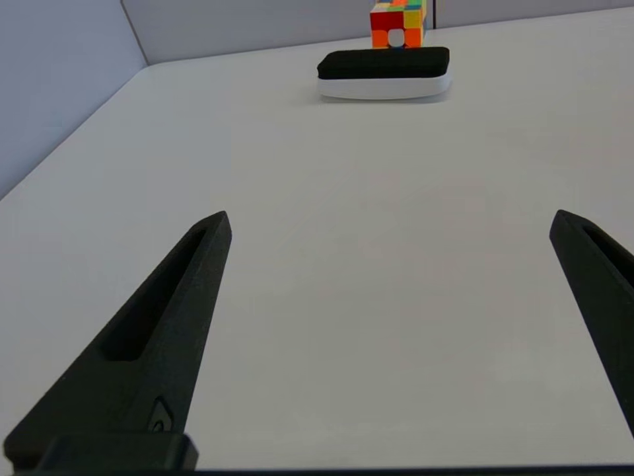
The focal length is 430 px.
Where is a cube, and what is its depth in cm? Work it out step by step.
Location: (400, 20)
Edges: (370, 24), (424, 24)
Size in pixels = 424 - 370 = 54 px
Real size: about 5.8 cm
Distance from the camera = focal length * real size / size in pixels = 430 * 5.8 / 54 = 46.2 cm
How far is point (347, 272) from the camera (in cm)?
24.8
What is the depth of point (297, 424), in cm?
18.3
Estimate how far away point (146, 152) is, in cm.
39.5
